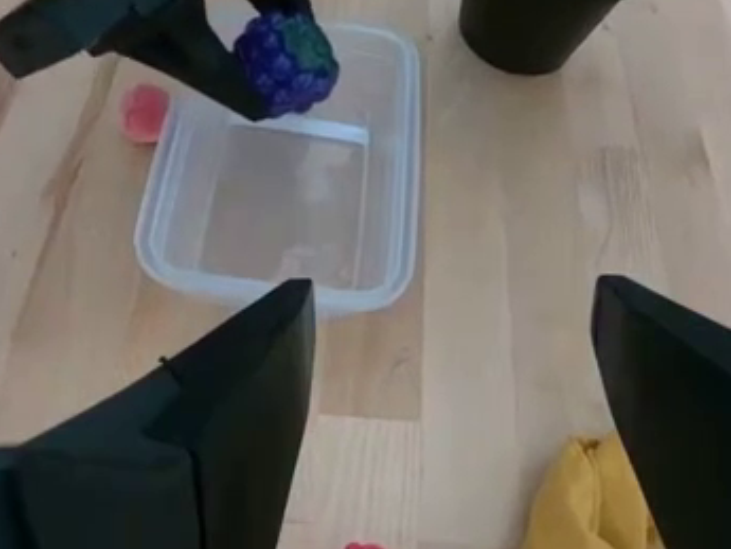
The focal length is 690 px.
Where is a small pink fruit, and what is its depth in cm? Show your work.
Pixel: (145, 100)
Opposite edges: (145, 83), (145, 143)
Apparent size = 143 − 83 = 60 px
Actual size ≈ 3.4 cm
Depth = focal length × actual size ÷ apparent size = 690 × 3.4 ÷ 60 = 39.1 cm
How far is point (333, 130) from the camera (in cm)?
40.4
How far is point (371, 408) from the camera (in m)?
0.319
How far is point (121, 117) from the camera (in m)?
0.384
